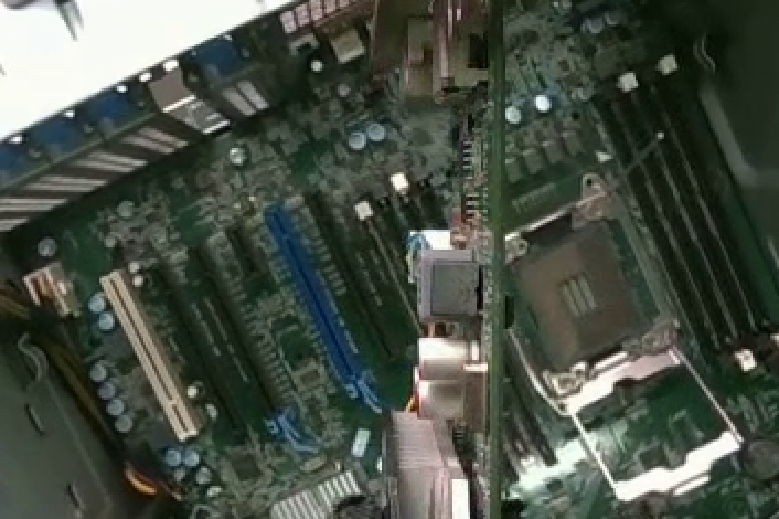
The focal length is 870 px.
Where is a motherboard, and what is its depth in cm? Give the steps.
Position in the image: (232, 288)
Edges: (113, 428), (733, 194)
Span in the image = √((733 - 113)² + (428 - 194)²) = 663 px
Real span ≈ 31.9 cm
Distance = focal length · real span / span in the image = 870 · 31.9 / 663 = 41.9 cm
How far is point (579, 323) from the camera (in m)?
0.422
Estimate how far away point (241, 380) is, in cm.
42.0
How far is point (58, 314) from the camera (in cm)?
37.5
